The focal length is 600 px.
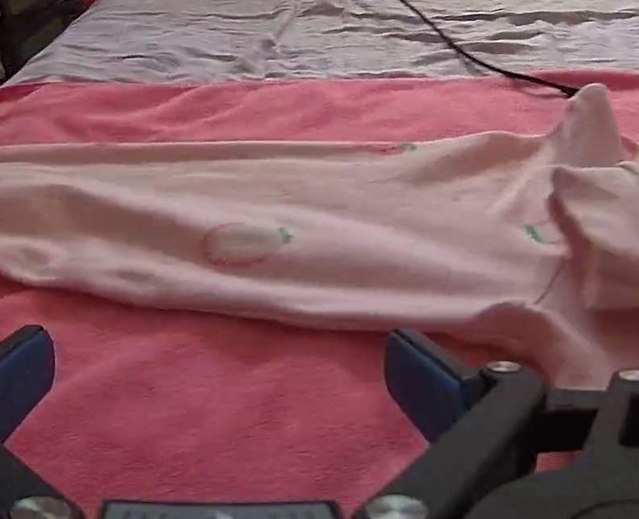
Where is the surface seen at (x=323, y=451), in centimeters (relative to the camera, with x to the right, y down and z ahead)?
(0.2, 5.7, 17.3)

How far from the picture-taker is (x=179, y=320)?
0.216m

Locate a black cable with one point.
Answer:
(421, 17)

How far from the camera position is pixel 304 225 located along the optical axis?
0.254 meters

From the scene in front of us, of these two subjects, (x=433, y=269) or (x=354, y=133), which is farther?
(x=354, y=133)

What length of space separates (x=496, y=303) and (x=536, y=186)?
0.101 m

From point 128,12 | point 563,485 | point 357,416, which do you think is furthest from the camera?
point 128,12

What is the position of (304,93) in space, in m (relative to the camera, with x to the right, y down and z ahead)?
(-0.008, -0.104, 0.370)

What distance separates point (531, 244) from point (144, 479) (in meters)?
0.174

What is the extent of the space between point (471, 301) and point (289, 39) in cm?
33.0

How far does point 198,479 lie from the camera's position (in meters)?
0.163

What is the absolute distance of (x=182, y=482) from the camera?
0.162m

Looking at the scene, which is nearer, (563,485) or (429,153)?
(563,485)

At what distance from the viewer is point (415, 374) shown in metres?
0.130

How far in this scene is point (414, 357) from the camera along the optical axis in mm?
132

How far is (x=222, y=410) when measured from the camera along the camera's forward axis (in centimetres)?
18.5

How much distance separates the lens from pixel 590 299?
0.656ft

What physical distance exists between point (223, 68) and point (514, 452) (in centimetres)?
39.2
